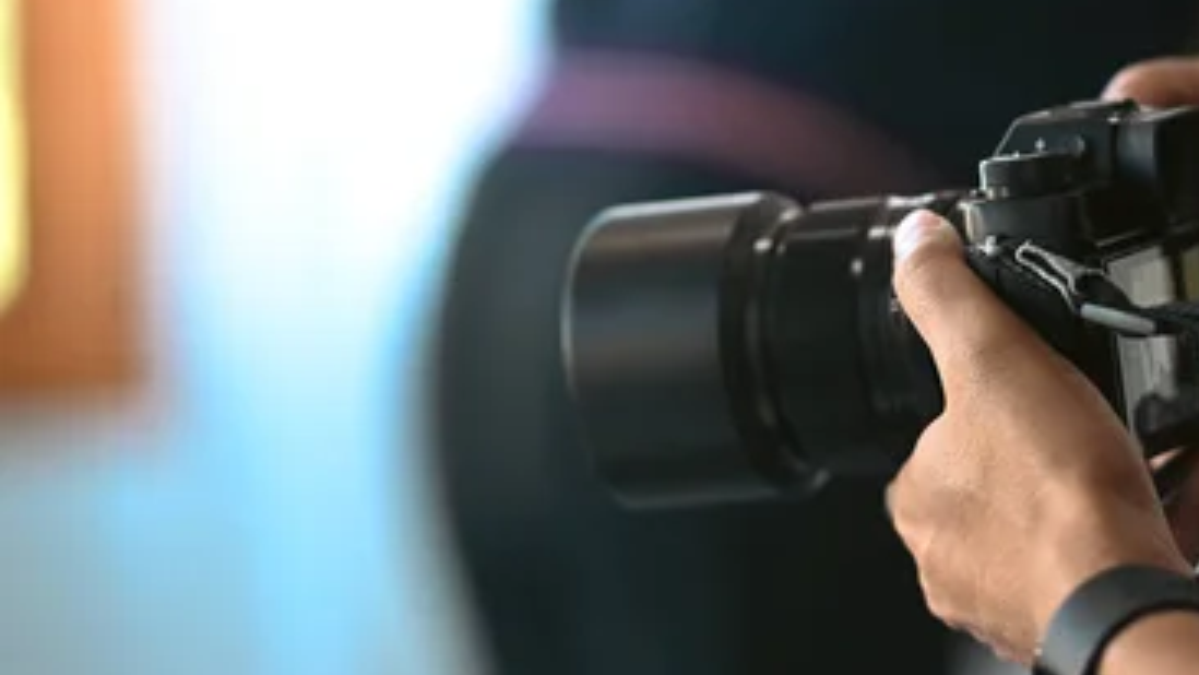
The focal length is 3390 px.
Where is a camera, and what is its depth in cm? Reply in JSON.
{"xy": [830, 332], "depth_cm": 104.0}
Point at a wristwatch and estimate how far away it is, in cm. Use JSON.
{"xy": [1085, 656], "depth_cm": 83.3}
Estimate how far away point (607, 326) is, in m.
1.060
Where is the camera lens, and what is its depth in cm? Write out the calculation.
Pixel: (742, 348)
Edge pixels: (565, 348), (925, 348)
Apparent span = 925 − 565 = 360 px
Actual span ≈ 11.2 cm
Distance from the camera = focal length × actual span ÷ apparent span = 3390 × 11.2 ÷ 360 = 105.5 cm
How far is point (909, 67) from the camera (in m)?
1.379
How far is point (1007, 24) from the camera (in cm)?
138.5
